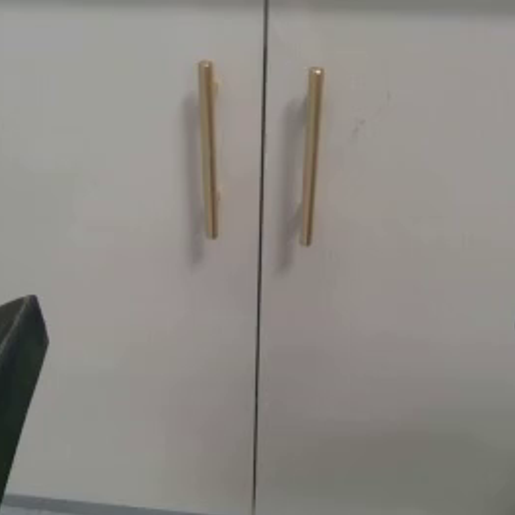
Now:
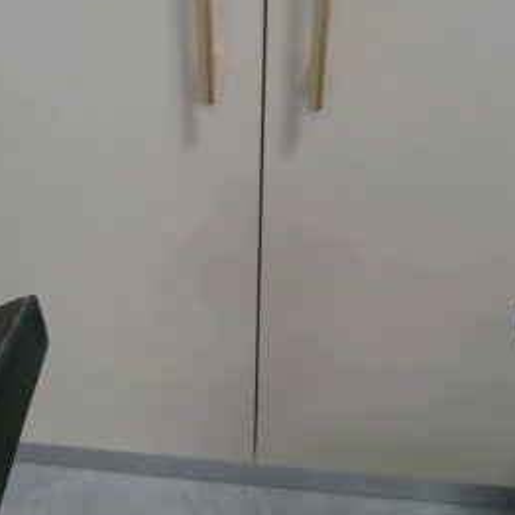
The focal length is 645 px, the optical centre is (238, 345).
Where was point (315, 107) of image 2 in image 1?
[306, 242]
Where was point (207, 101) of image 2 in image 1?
[211, 234]
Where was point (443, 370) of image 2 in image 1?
[423, 444]
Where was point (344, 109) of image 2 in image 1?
[332, 237]
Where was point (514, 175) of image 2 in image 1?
[481, 290]
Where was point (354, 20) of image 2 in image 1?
[339, 170]
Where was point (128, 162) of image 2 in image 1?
[141, 275]
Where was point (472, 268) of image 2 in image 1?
[447, 362]
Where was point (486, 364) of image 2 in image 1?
[462, 439]
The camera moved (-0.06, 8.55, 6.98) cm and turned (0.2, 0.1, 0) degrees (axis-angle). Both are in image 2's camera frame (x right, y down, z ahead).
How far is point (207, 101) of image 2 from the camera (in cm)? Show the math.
Match in image 1: (211, 234)
Lens distortion: small
Corrected for the turn = (211, 234) rotated by (-0.2, -0.1, 0) degrees = (210, 236)
Disparity in y = 236 - 101 = 135 px
Pixels from centre = 236 - 345 = -109 px
Depth = (focal length · move down - pixels from centre · move ahead) / disparity = (645 · 8.55 - (-109) · 6.98) / 135 = (5514.75 - (-760.82)) / 135 = 6275.57 / 135 = 46.5 cm
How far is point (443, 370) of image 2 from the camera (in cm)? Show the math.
Match in image 1: (423, 444)
Lens distortion: small
Corrected for the turn = (423, 444) rotated by (-0.2, -0.1, 0) degrees = (422, 446)
Disparity in y = 446 - 370 = 76 px
Pixels from centre = 446 - 345 = 101 px
Depth = (focal length · move down - pixels from centre · move ahead) / disparity = (645 · 8.55 - 101 · 6.98) / 76 = (5514.75 - 704.98) / 76 = 4809.77 / 76 = 63.3 cm
